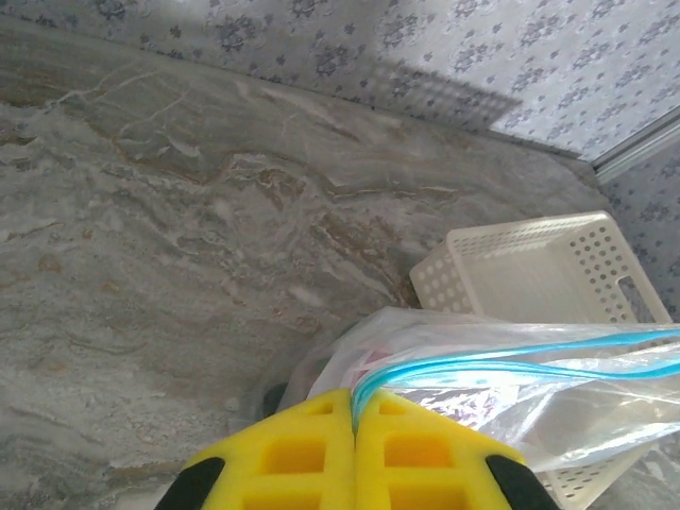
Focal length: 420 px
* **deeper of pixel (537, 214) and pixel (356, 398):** Pixel (537, 214).
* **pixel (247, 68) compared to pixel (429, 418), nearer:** Pixel (429, 418).
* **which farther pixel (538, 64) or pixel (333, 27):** Pixel (538, 64).
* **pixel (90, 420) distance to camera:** 10.6 inches.
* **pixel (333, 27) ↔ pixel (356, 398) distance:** 18.5 inches.
